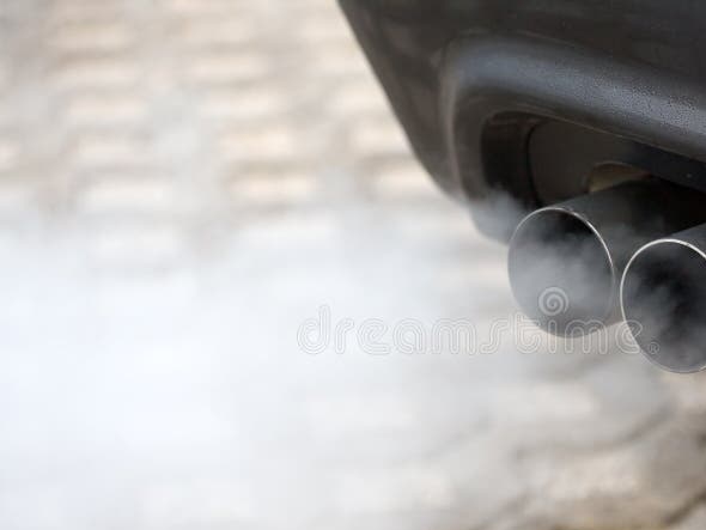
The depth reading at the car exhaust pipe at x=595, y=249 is 45.6 inches.
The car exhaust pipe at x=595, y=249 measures 3.0 inches across.
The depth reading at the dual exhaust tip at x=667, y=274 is 44.2 inches.
